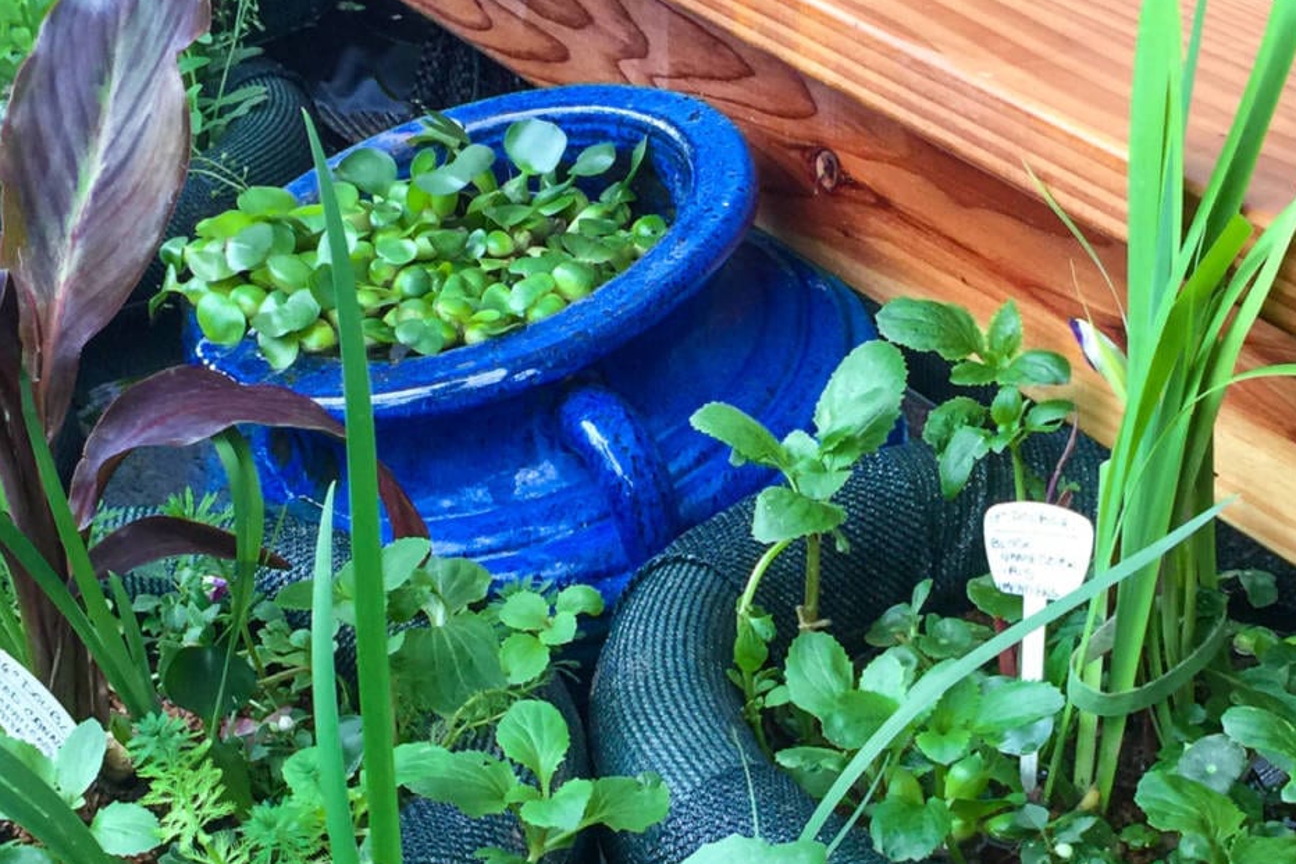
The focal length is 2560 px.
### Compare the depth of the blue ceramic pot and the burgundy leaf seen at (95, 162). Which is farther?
blue ceramic pot

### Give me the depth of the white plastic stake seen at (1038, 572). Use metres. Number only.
0.918

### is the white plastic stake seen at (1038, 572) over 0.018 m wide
Yes

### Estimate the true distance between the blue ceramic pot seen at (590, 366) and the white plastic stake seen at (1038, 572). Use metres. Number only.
0.275

